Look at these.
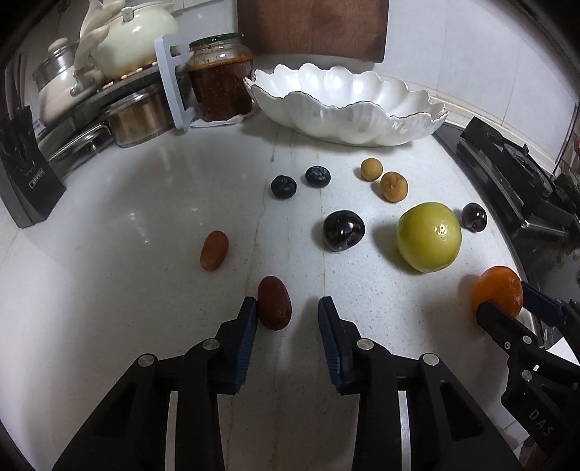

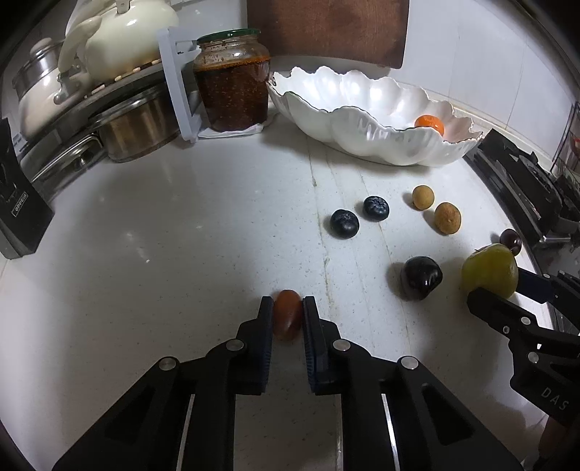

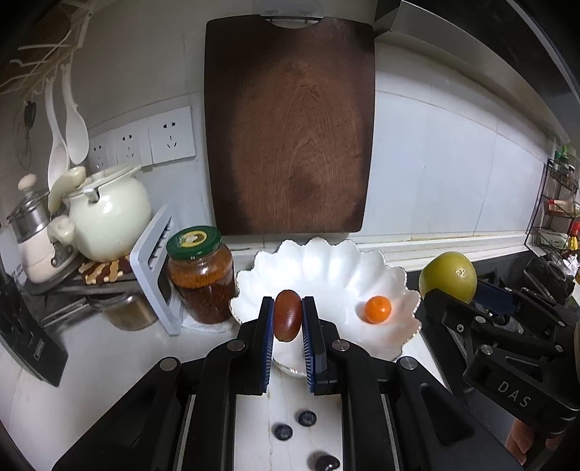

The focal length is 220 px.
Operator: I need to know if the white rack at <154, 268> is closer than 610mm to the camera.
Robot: yes
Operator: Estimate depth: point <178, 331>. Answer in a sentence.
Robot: The distance from the camera to point <178, 331> is 306mm.
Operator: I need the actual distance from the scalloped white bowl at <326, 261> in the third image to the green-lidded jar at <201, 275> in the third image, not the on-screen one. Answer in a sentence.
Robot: The actual distance between the scalloped white bowl at <326, 261> in the third image and the green-lidded jar at <201, 275> in the third image is close to 245mm.
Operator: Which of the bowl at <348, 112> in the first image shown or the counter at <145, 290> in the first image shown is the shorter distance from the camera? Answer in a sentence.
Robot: When the bowl at <348, 112> in the first image shown and the counter at <145, 290> in the first image shown are compared by distance to the camera, the closer is the counter.
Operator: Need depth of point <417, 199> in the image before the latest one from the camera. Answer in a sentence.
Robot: Relative to the camera, point <417, 199> in the image before the latest one sits at a depth of 172mm.
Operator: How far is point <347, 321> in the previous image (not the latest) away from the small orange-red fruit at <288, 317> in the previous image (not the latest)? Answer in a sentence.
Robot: The actual distance between point <347, 321> in the previous image (not the latest) and the small orange-red fruit at <288, 317> in the previous image (not the latest) is close to 38mm.
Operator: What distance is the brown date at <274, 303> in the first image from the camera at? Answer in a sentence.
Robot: The estimated depth of the brown date at <274, 303> in the first image from the camera is 116mm.
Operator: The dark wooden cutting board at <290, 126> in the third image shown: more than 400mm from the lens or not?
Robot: no
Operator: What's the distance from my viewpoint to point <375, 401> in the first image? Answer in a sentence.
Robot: Point <375, 401> in the first image sits 47mm from the camera.
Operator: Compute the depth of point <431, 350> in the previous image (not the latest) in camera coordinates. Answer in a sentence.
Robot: As far as I can tell, point <431, 350> in the previous image (not the latest) is 107mm from the camera.
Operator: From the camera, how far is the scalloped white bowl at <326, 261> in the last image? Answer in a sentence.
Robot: From where the picture was taken, the scalloped white bowl at <326, 261> in the last image is about 434mm away.
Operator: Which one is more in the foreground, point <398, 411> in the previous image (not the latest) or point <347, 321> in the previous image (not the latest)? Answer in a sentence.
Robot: Depth-wise, of point <398, 411> in the previous image (not the latest) and point <347, 321> in the previous image (not the latest), the nearer is point <398, 411> in the previous image (not the latest).
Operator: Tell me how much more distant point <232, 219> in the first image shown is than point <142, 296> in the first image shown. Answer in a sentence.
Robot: Relative to the camera, point <232, 219> in the first image shown is deeper than point <142, 296> in the first image shown by 40mm.
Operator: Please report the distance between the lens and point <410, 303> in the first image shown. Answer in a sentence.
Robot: The camera is separated from point <410, 303> in the first image shown by 126mm.
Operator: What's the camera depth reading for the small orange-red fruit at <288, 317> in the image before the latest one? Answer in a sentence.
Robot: The small orange-red fruit at <288, 317> in the image before the latest one has a depth from the camera of 112mm.
